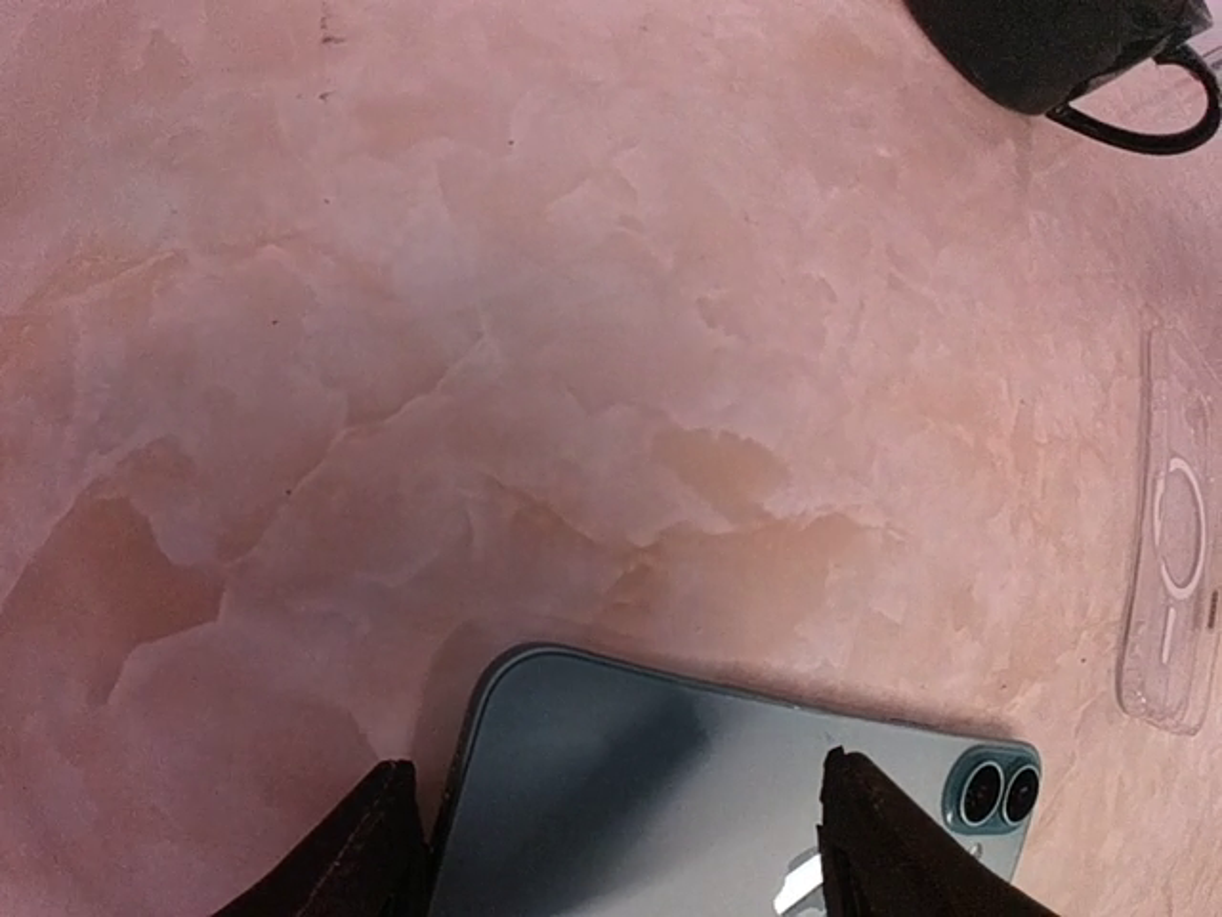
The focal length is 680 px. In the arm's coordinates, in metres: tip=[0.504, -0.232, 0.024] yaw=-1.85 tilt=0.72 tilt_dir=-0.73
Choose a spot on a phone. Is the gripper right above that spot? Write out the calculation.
Phone: at (617, 788)
Where the gripper would land: (591, 771)
Offset right in the image ≈ 0.005 m
Offset up in the image ≈ -0.004 m
Image right, in the arm's axes = (cos(yaw), sin(yaw)) = (cos(-1.85), sin(-1.85)) = (-0.276, -0.961)
Image up, in the arm's axes = (-sin(yaw), cos(yaw)) = (0.961, -0.276)
Move = offset right × image right + offset up × image up = 0.005 × (-0.276, -0.961) + (-0.004) × (0.961, -0.276) = (-0.005, -0.004) m
Goal = tip + move = (0.504, -0.232) + (-0.005, -0.004) = (0.499, -0.236) m
Length of the move = √((-0.005)² + (-0.004)²) = 0.006 m
Lined up (within 0.02 m)? 0.006 < 0.02, so yes
